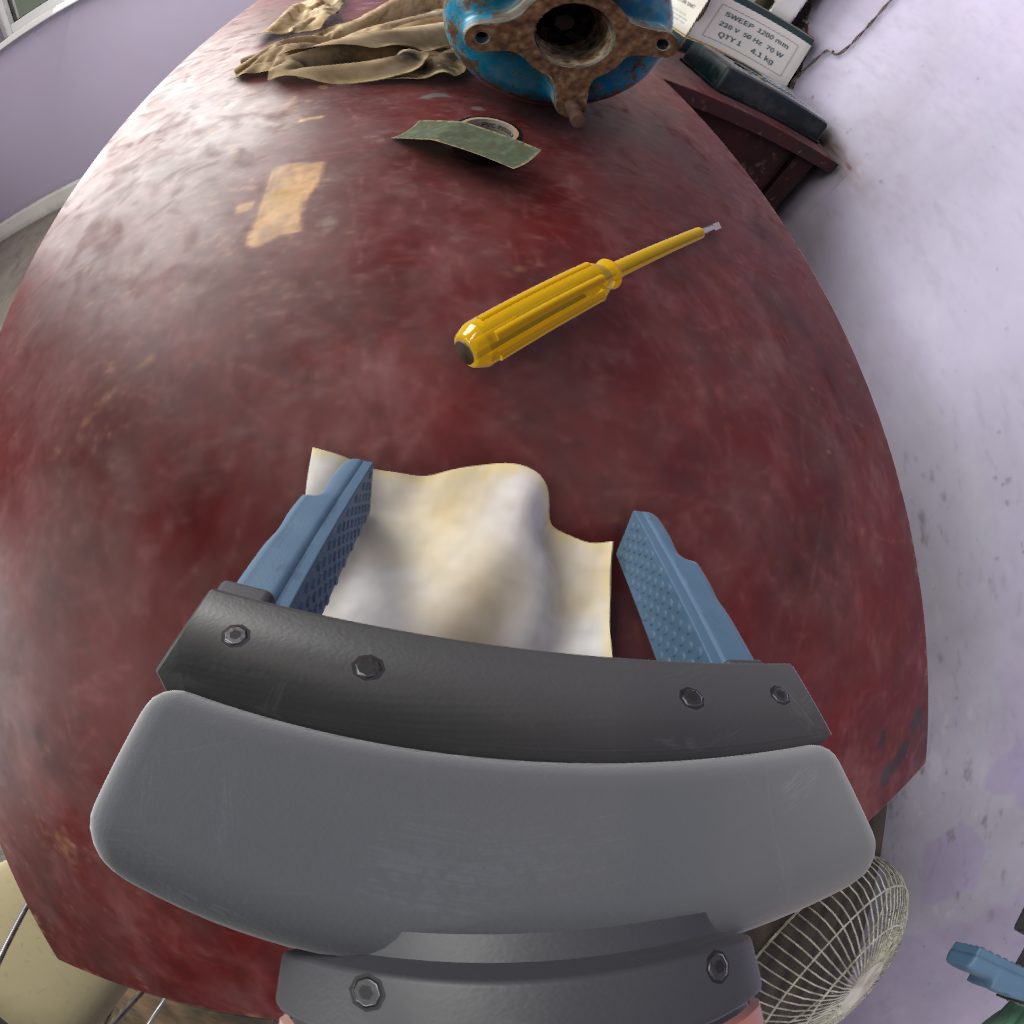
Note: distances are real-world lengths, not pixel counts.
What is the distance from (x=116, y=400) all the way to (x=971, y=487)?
34.09 inches

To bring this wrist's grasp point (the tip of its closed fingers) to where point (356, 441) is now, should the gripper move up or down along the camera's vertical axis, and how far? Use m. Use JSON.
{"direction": "up", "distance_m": 0.026}

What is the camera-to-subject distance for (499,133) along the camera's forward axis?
0.194 metres

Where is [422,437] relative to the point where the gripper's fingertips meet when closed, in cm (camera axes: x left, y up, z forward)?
(3.1, 2.8, 1.1)

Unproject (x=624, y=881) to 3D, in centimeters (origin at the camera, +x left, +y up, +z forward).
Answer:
(-1.2, -4.1, 3.5)

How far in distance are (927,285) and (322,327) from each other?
30.43 inches

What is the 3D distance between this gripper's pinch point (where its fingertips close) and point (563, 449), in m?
0.041

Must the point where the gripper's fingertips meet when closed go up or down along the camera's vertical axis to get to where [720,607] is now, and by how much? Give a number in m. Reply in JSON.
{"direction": "down", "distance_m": 0.027}

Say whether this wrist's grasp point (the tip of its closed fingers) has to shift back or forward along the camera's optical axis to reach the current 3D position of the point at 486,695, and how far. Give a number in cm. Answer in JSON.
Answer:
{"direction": "back", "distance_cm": 9.6}

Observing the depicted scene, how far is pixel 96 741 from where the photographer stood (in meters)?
0.104

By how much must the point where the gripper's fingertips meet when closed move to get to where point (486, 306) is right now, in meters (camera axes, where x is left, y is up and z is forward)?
(0.008, 0.093, 0.032)

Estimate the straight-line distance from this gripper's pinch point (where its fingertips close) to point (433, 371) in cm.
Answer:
6.7

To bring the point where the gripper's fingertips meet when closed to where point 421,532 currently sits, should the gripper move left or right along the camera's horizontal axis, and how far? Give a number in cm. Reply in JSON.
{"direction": "left", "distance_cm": 2.8}

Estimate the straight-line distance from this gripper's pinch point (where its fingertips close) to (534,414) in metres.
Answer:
0.048

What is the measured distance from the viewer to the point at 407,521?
15.2 cm

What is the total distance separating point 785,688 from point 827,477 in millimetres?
202

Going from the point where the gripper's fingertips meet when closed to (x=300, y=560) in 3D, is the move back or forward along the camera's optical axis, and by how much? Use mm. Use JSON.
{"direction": "back", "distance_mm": 62}

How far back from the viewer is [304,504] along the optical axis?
0.109 m

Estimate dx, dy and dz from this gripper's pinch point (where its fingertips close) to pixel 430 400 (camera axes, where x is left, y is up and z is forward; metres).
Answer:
(0.029, 0.044, 0.015)

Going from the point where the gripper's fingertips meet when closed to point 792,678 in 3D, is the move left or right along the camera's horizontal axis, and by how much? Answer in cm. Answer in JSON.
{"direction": "right", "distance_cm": 5.9}
